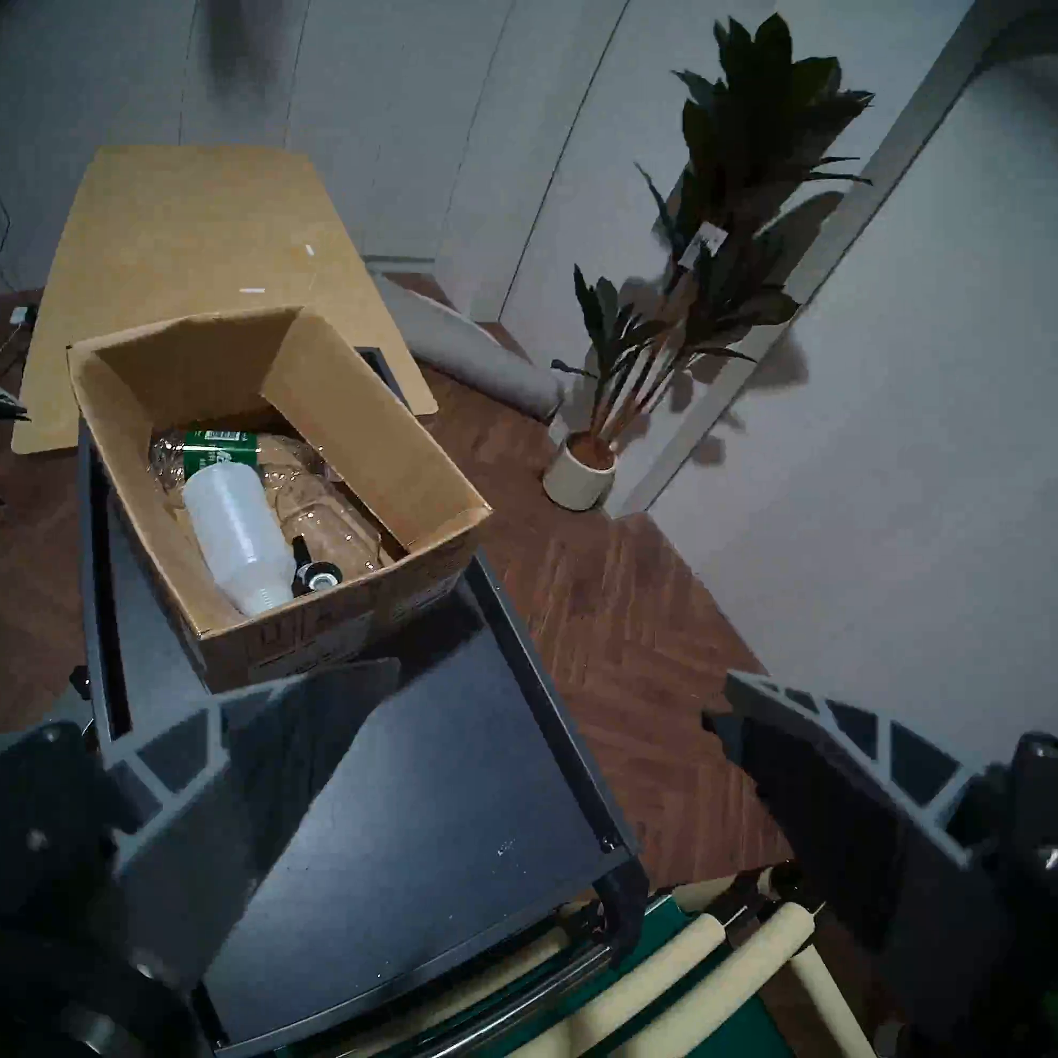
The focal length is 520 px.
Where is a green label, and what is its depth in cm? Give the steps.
Pixel: (206, 446)
Endpoints: (182, 456), (256, 450)
Apparent span = sqrt((256 - 182)^2 + (456 - 450)^2) = 74 px
True span ≈ 7.0 cm
Distance from the camera = focal length * true span / apparent span = 520 * 7.0 / 74 = 49.2 cm
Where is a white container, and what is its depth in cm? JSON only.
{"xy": [244, 548], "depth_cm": 41.7}
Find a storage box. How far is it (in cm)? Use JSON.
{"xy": [221, 369], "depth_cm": 49.0}
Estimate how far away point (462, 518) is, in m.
0.441
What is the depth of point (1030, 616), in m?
1.042
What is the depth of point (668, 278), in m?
1.627
